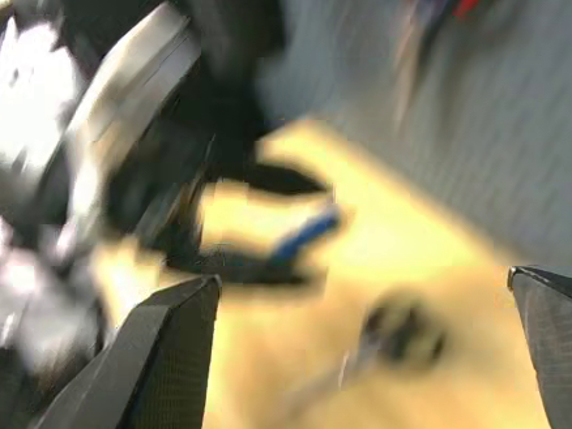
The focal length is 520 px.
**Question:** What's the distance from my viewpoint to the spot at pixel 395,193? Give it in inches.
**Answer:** 19.7 in

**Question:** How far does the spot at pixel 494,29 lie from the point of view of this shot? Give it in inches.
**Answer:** 10.9 in

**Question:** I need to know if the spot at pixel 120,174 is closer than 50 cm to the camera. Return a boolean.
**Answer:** true

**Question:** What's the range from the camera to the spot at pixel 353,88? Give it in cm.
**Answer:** 46.8 cm

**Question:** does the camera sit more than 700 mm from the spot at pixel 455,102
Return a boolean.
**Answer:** false

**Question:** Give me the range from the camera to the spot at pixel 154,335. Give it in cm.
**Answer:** 7.6 cm

